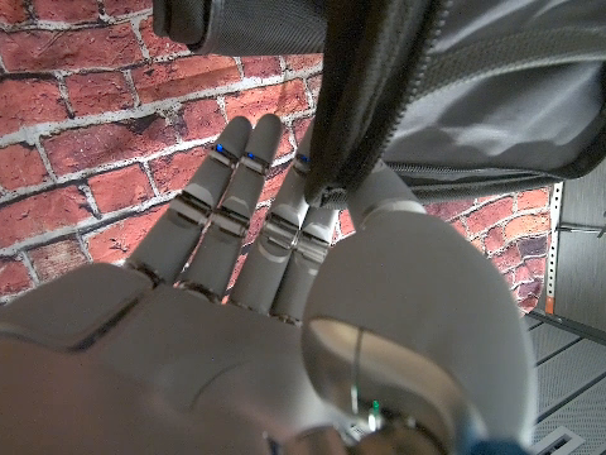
How far off is the spot at (186,130) from whoever took this picture in centimeters? Roughly is fine.

48 cm.

How far off is the spot at (181,186) from whoever took this picture in centimeters? Roughly is fine.

50 cm.

How far off is the spot at (17,204) from whoever took this picture in centimeters? Roughly is fine.

40 cm.

How far off is the spot at (285,30) from whoever took this picture in centimeters? Roughly is fine.

23 cm.

How far off is the spot at (89,255) from whoever took this picture in centimeters? Roughly is fine.

42 cm.

How far off is the spot at (76,89) from whoever took this picture in centimeters? Roughly is fine.

41 cm.

Does the gap between the lens and the spot at (532,260) exceed 40 cm? Return a boolean.

True

